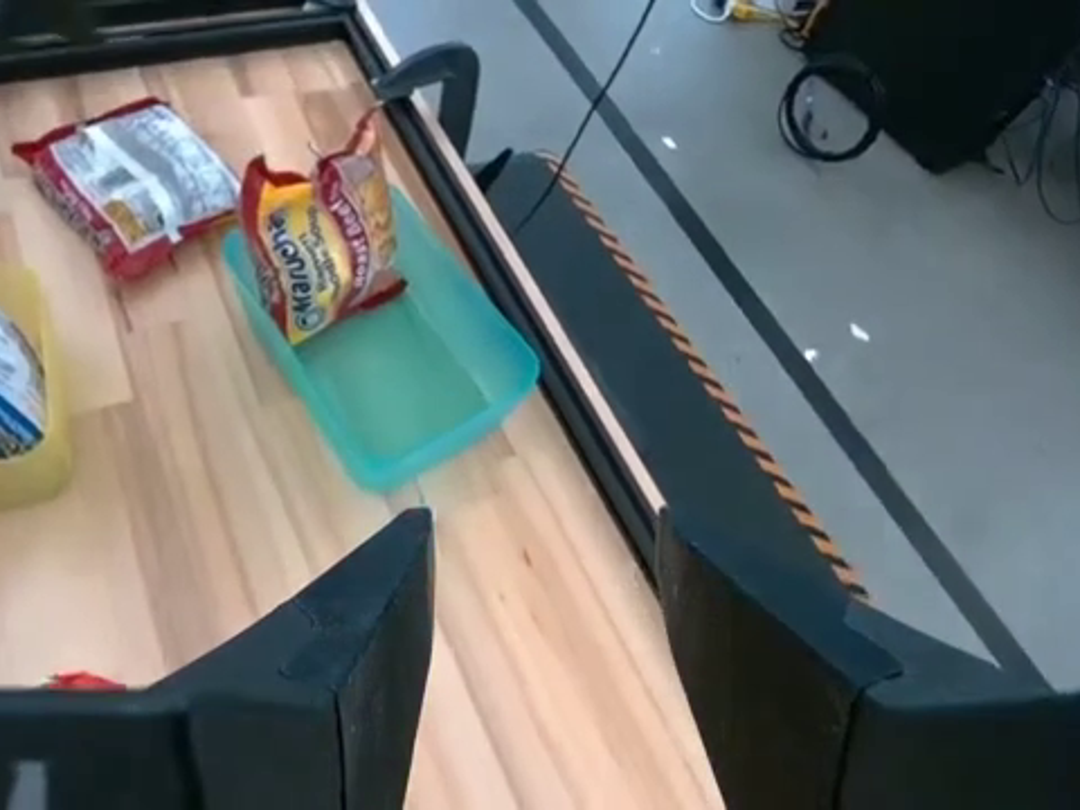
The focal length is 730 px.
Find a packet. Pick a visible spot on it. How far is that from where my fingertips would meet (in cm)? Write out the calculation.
Where the fingertips would meet: at (557, 534), depth ~ 10.9 cm
Packet: at (318, 223), depth ~ 43.1 cm
Ahead = object depth - fingertip depth = 43.1 - 10.9 = 32.2 cm
Right of the fingertips ~ -11.0 cm
Down from the fingertips ~ -12.8 cm
Distance = sqrt(ahead**2 + right**2 + down**2) = sqrt(32.2**2 + (-11.0)**2 + (-12.8)**2) = 36.4 cm
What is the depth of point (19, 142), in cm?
50.9
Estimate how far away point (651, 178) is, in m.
1.91
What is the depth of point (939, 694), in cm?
5.7
